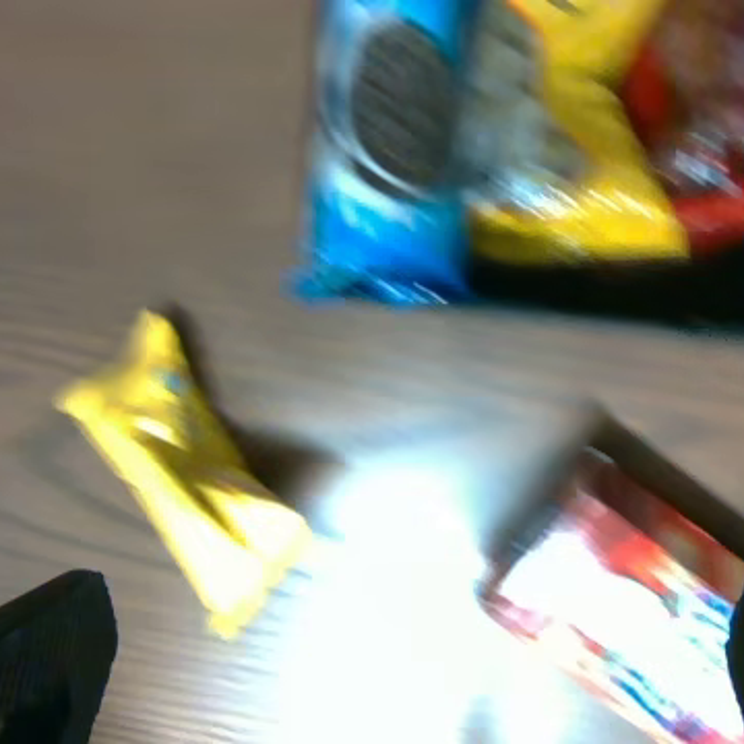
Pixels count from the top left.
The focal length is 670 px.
If this image loads line by line from the top down, which of the yellow packet at (234, 536) or the blue Oreo pack appears on screen first? -> the blue Oreo pack
Seen from behind a backlit sign showing this photo, does the yellow packet at (234, 536) appear to the left or right of the blue Oreo pack? -> right
Passing an item from the spot of the yellow packet at (234, 536) to the spot of the blue Oreo pack, which image direction does it move: left or right? -> right
If the image were displayed upside down on a monitor, which of the blue Oreo pack or the yellow packet at (234, 536) would a viewer see further up the screen? -> the yellow packet
If this photo were flipped vertically, which side would the yellow bag at (569, 203) be on, right or left? -> right
